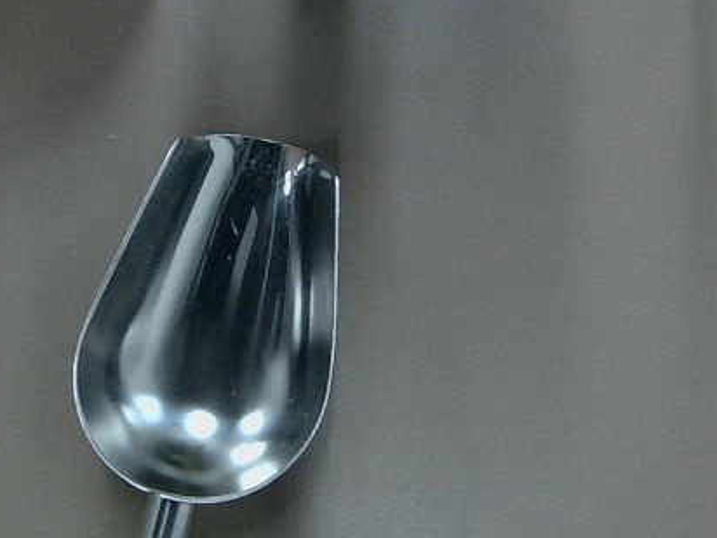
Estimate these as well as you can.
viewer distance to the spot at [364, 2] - 0.336 m
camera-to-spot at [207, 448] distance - 0.299 m
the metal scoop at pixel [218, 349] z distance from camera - 0.302 m
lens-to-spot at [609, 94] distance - 0.336 m
